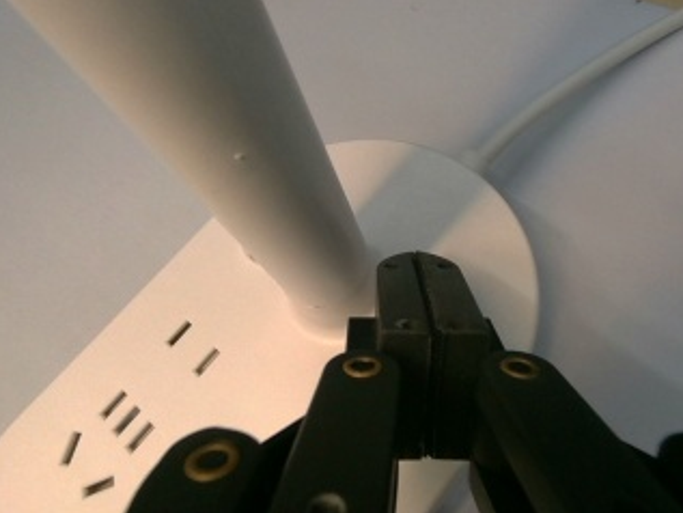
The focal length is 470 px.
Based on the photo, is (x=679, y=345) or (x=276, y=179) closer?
(x=276, y=179)

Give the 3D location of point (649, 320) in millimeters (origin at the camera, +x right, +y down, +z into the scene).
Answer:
(88, 18, 128)

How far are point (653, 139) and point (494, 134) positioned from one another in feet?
0.172

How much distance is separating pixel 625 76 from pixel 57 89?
0.865ft

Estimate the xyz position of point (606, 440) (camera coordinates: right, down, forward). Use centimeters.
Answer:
(3.2, 2.2, 5.4)

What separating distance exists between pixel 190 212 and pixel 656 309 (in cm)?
16.4

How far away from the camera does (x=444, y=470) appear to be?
3.34 inches

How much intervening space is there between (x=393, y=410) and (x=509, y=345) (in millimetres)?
54

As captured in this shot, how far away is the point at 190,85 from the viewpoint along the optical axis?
0.051 metres

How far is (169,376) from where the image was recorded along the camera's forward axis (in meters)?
0.125

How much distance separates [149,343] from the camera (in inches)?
5.14

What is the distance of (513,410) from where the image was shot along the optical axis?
2.35 inches

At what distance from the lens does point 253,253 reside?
0.086 meters

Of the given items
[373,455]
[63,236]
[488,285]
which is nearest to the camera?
[373,455]

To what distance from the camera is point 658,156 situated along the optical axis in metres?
0.148

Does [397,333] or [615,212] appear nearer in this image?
[397,333]

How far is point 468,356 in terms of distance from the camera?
2.85 inches

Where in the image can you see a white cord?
[600, 72]
